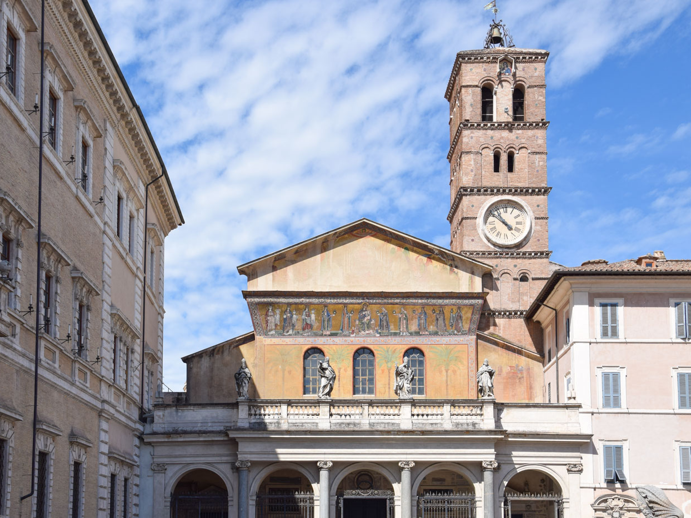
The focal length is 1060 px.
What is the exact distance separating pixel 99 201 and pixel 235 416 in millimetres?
10544

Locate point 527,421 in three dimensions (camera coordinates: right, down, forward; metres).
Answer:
(5.85, 5.20, 33.97)

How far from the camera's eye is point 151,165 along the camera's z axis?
33.4m

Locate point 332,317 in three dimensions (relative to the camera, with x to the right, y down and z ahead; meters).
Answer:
(-0.47, 2.12, 38.12)

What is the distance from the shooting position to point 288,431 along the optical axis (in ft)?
109

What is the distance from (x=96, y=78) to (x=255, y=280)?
13766mm

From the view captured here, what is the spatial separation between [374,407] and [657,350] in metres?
9.09

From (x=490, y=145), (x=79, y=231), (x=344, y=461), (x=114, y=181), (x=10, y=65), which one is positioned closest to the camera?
(x=10, y=65)

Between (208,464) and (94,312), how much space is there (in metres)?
10.1

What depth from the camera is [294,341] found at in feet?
125

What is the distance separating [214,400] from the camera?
38.2 m

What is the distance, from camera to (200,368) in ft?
126

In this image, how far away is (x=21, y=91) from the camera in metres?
19.4

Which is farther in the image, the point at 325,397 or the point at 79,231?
the point at 325,397

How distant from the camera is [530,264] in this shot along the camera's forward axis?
145 ft

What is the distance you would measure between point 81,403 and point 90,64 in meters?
7.98

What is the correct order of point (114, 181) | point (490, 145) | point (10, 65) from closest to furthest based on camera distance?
point (10, 65) → point (114, 181) → point (490, 145)

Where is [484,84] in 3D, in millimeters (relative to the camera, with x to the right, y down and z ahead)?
(6230, -7809, 47438)

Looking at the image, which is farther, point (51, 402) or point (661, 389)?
point (661, 389)

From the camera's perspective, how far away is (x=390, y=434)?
109ft

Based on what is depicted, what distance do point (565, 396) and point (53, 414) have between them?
1883cm

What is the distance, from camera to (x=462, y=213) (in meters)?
45.5

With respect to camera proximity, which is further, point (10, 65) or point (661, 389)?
point (661, 389)
